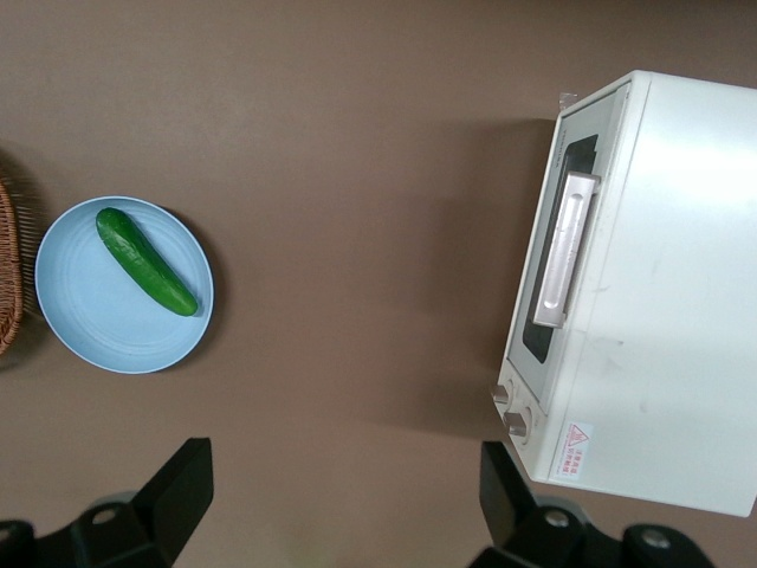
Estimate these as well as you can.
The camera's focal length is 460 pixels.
Query: How big is the sideways gap from the hand to the handle at (580, 189), and which way, in cm?
Result: 17.2 cm right
Query: tcp to the handle at (580, 189) along the approach axis, how far
Report lengths in cm.
Result: 23.8 cm
